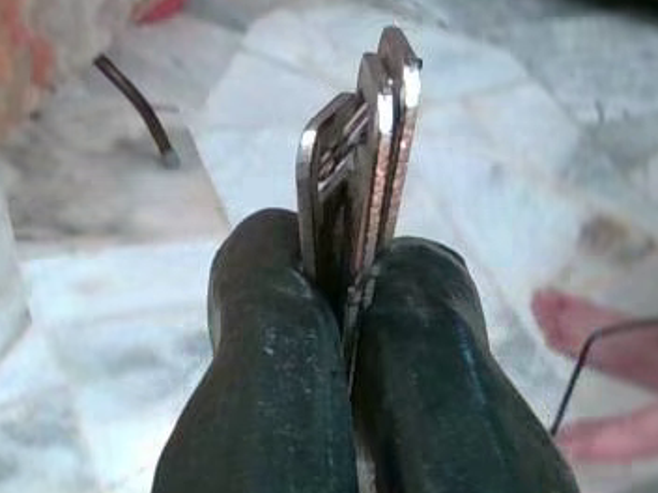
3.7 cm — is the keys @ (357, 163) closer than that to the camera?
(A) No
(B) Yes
(A) No
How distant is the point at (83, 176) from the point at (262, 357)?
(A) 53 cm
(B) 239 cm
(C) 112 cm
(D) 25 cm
(C) 112 cm
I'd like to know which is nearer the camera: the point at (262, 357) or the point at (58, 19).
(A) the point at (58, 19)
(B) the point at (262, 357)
(B) the point at (262, 357)
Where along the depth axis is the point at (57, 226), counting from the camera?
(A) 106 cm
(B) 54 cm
(A) 106 cm
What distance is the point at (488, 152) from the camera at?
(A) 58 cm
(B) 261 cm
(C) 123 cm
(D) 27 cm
(C) 123 cm
